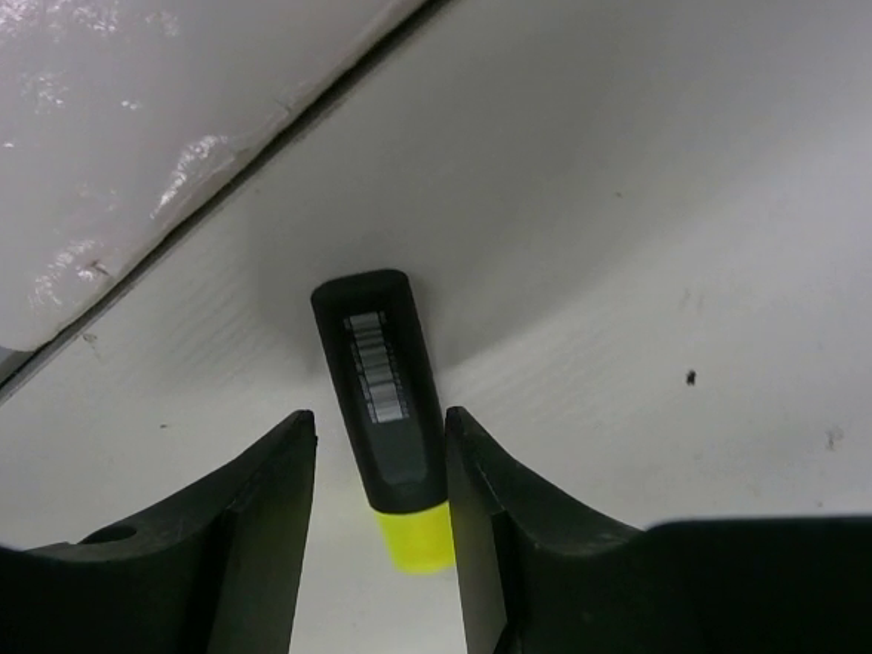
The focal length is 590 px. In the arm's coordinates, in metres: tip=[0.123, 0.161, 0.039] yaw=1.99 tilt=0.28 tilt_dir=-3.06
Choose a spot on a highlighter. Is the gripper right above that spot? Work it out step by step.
Highlighter: pixel (381, 386)
Going straight down, the gripper lands at: (378, 411)
Error right in the image: about 0.001 m
Error up in the image: about 0.009 m
Image right, in the arm's axes = (cos(yaw), sin(yaw)) = (cos(1.99), sin(1.99)) = (-0.407, 0.913)
Image up, in the arm's axes = (-sin(yaw), cos(yaw)) = (-0.913, -0.407)
Move = error right * image right + error up * image up = 0.001 * (-0.407, 0.913) + 0.009 * (-0.913, -0.407) = (-0.009, -0.003) m
Target = tip + move = (0.123, 0.161) + (-0.009, -0.003) = (0.114, 0.158) m
Distance to move = sqrt((-0.009)^2 + (-0.003)^2) = 0.009 m
Lined up (within 0.02 m)? 0.009 < 0.02, so yes
